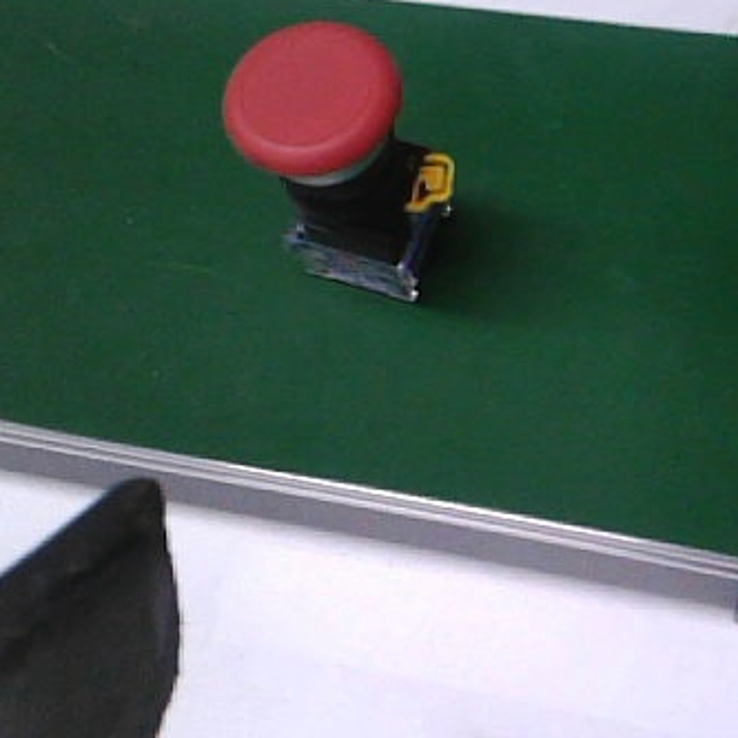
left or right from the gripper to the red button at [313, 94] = left
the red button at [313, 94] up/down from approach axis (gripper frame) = 0.024 metres up
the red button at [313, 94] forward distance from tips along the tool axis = 0.115 metres
